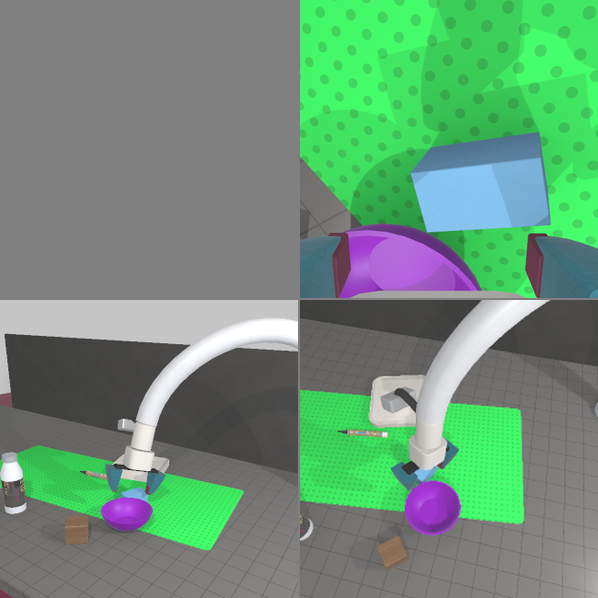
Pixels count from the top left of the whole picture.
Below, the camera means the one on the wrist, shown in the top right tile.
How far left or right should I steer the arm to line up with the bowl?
Left: 2.1 centimetres
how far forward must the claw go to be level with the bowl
Approx. 5.3 centimetres
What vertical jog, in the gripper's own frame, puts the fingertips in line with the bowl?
Down: 4.0 centimetres
